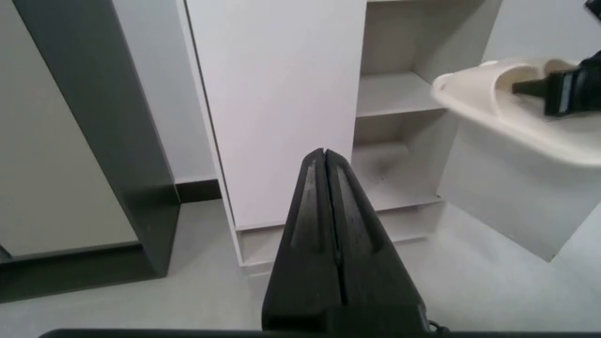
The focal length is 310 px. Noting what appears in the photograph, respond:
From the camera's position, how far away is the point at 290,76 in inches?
19.95

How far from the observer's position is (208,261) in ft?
2.556

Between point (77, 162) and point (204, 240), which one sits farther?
point (204, 240)

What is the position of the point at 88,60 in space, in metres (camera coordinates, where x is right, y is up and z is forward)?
(-0.365, 0.193, 0.523)

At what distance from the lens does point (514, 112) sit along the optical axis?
14.07 inches

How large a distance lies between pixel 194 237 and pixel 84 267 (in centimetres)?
26.2

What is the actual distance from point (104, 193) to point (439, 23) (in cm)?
78.5

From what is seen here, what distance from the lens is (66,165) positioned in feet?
1.711

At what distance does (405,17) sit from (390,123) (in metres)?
0.279

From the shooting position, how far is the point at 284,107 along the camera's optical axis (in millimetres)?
538

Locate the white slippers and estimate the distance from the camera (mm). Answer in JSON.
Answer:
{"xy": [512, 99], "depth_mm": 374}

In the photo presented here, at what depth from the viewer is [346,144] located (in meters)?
0.605

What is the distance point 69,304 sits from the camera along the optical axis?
689mm

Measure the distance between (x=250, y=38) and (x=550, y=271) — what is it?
88.4cm

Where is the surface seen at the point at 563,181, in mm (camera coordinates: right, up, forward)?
(438, -16, 506)

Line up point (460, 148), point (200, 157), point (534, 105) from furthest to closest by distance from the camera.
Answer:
point (200, 157), point (460, 148), point (534, 105)

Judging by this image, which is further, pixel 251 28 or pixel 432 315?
pixel 432 315

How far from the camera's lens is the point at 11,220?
1.849ft
